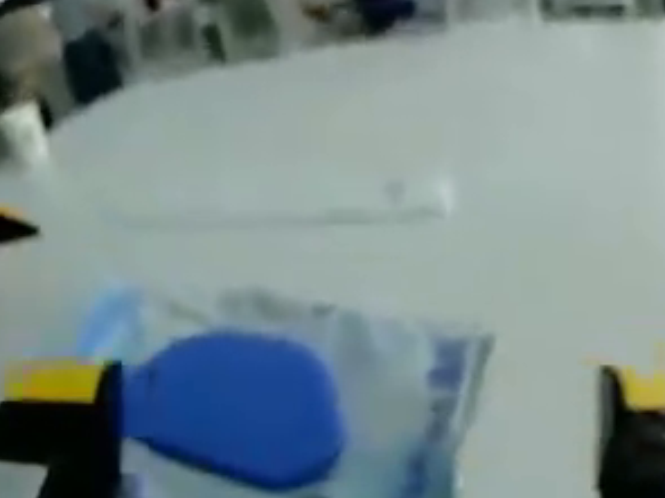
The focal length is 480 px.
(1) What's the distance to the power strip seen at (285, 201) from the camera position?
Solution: Roughly 369 mm
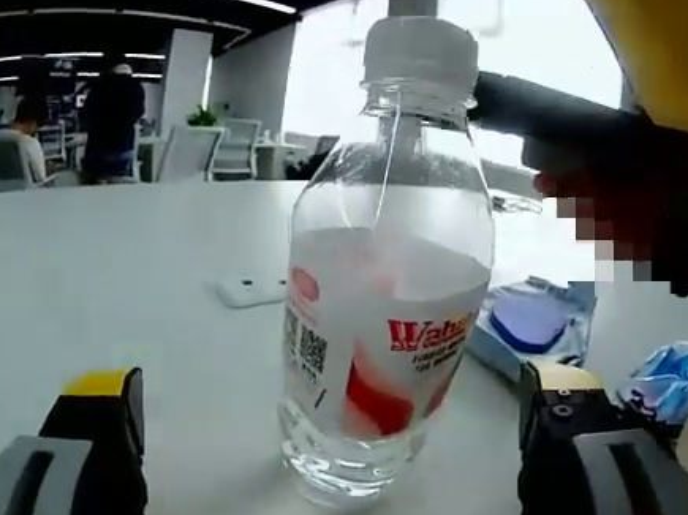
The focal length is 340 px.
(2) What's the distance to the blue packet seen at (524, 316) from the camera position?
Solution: Roughly 283 mm
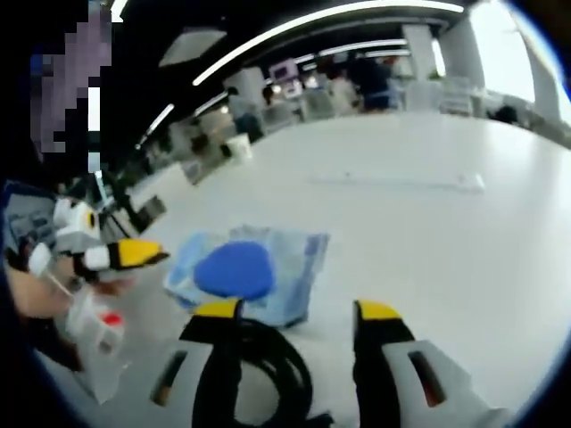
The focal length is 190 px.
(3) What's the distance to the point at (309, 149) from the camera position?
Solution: Roughly 491 mm
